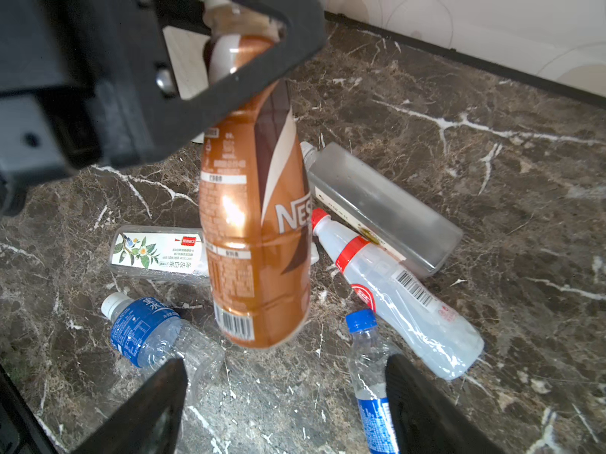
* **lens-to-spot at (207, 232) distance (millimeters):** 116
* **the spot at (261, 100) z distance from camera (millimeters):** 103
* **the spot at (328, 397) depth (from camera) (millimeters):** 284
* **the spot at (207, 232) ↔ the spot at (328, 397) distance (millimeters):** 252
